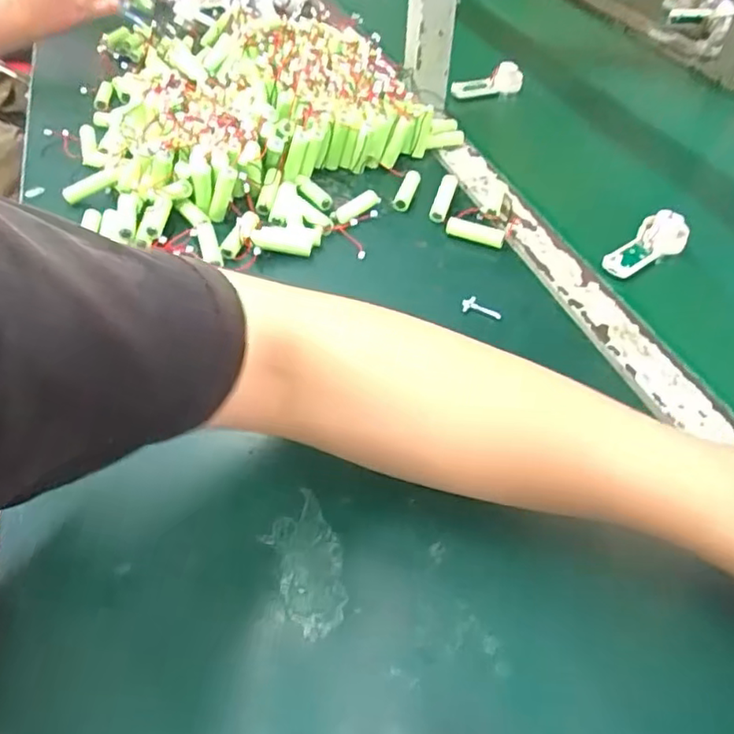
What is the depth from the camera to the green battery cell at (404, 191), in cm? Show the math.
Edges: (417, 170), (397, 211)
Physical span across the view: about 4.2 cm
Apparent span = sqrt((417 - 397)^2 + (211 - 170)^2) = 46 px
Focal length: about 620 px
Depth = focal length * physical span / apparent span = 620 * 4.2 / 46 = 56.6 cm
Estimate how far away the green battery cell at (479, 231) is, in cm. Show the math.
Edges: (445, 224), (504, 240)
Physical span across the view: about 5.3 cm
Apparent span = sqrt((504 - 445)^2 + (240 - 224)^2) = 61 px
Depth = focal length * physical span / apparent span = 620 * 5.3 / 61 = 53.9 cm
